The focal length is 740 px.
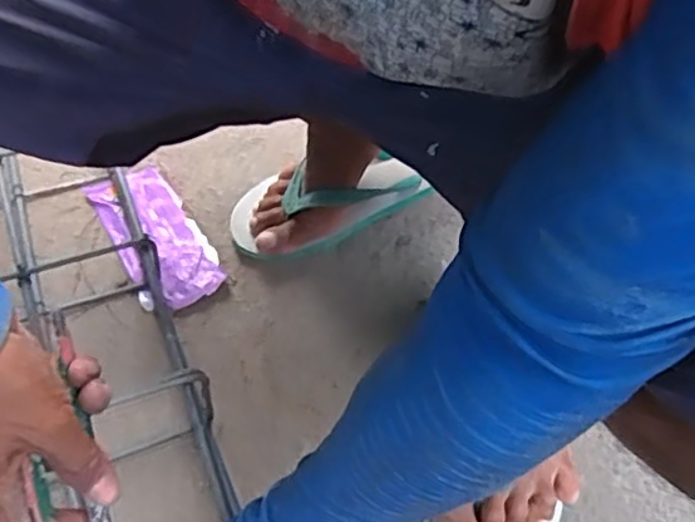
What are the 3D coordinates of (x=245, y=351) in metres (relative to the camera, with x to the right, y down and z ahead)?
(-0.096, 0.086, 0.696)

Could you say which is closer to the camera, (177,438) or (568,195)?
(568,195)

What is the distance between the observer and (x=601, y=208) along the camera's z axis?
0.217m

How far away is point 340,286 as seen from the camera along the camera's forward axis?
739 millimetres

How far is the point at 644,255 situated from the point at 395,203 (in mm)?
558

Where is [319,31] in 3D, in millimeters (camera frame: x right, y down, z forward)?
(-14, -112, 361)

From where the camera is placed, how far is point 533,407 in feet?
0.874

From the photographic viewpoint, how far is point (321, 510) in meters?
0.370

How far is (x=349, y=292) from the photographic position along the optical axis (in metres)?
0.733

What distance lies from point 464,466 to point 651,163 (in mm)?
147

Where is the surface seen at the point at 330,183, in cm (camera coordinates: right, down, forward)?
(-1.7, -7.7, 73.8)

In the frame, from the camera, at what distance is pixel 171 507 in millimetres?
606

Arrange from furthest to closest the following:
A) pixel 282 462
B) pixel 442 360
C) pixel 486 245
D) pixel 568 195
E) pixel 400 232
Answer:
pixel 400 232 > pixel 282 462 > pixel 442 360 > pixel 486 245 > pixel 568 195

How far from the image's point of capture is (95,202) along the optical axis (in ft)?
2.640

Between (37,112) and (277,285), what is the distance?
1.002ft

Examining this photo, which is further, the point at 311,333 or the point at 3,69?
the point at 311,333

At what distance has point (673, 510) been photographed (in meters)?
0.594

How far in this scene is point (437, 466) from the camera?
0.991 feet

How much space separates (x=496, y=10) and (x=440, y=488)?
0.192 m

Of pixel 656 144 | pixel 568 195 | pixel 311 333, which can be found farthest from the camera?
pixel 311 333

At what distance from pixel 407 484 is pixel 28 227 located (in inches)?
23.82

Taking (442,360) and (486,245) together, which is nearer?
(486,245)

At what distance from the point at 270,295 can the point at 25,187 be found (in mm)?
323
